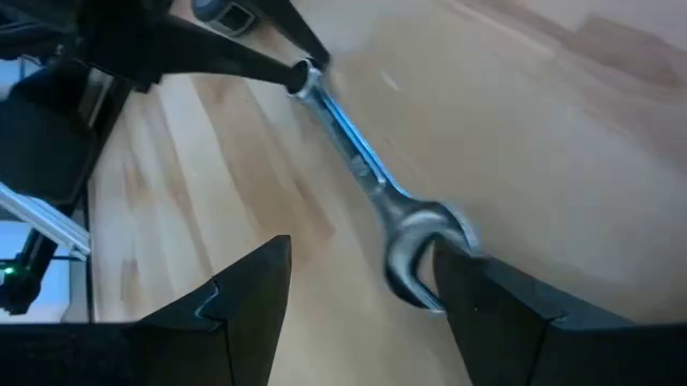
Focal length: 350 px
<question>Answer down or up: on screen, which way is the tape measure located at [230, 19] from the silver wrench located at [419, 220]?</question>
<answer>up</answer>
<question>which direction does the tape measure located at [230, 19] need to go to line up with the gripper, right or left as seen in the picture?</question>
<answer>right</answer>
<question>Which way do you shift the gripper sideways to widen the gap between it and the silver wrench located at [419, 220]?</question>
<answer>left</answer>
<question>Against the silver wrench located at [419, 220] as a reference, what is the depth of the tape measure located at [230, 19] relative to the camera? Answer farther or closer.</question>
<answer>farther</answer>
